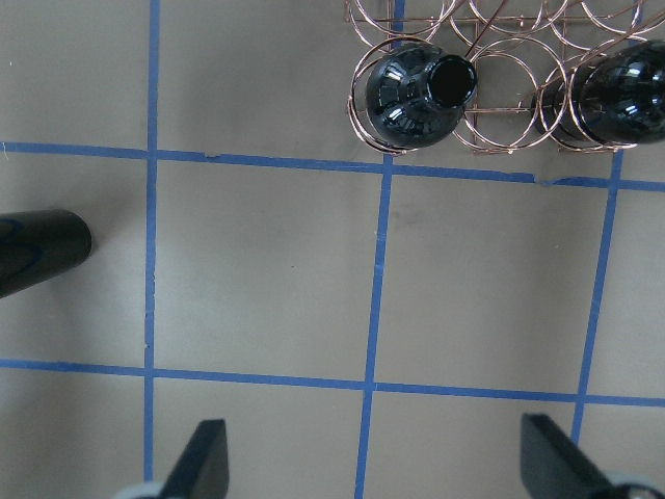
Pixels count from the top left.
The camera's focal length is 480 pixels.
**Find the real distance, not the image one, between the spot at pixel column 632, row 282 and the spot at pixel column 425, row 81.**
404 mm

**is the spot at pixel column 363, row 185 closer than 300 mm to the camera**
no

**How far away does the spot at pixel column 67, row 148 sit from the point where this was shot?**
497 mm

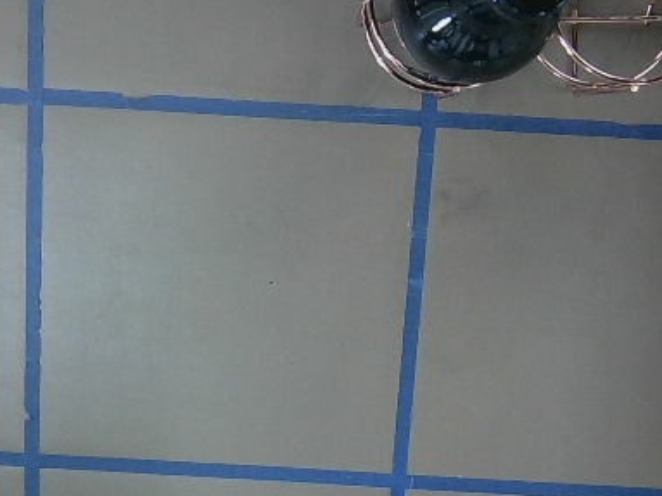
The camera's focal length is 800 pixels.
**Find the real distance, not the image one, between the spot at pixel column 166, row 208 and the spot at pixel column 351, row 386.**
166 mm

**is the spot at pixel column 166, row 208 closer than 280 mm to the camera**
no

**How far away does the spot at pixel column 528, row 389 sit from the point where this was shot?**
521 mm

